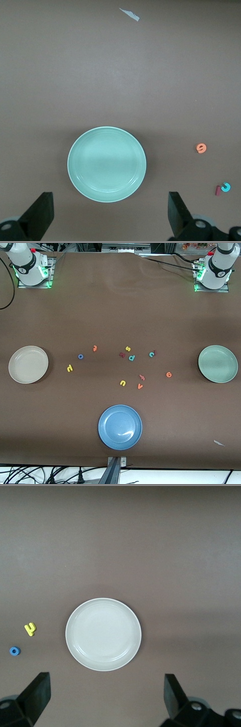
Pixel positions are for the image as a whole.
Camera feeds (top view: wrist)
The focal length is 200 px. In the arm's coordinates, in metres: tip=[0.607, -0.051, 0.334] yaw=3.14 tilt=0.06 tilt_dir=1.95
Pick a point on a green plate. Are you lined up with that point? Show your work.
Green plate: pixel (107, 163)
Going straight down, the gripper lands at: (116, 129)
Offset right in the image: about -0.026 m
Offset up in the image: about -0.096 m
Image right, in the arm's axes = (cos(yaw), sin(yaw)) = (cos(3.14), sin(3.14)) = (-1.000, 0.002)
Image up, in the arm's axes = (-sin(yaw), cos(yaw)) = (-0.002, -1.000)
Move = offset right * image right + offset up * image up = -0.026 * (-1.000, 0.002) + (-0.096) * (-0.002, -1.000) = (0.026, 0.096) m
New position = tip + move = (0.607, -0.051) + (0.026, 0.096) = (0.633, 0.045) m
Length of the move = sqrt(0.026^2 + 0.096^2) = 0.099 m
Lined up (within 0.02 m)? 0.099 >= 0.02, so no
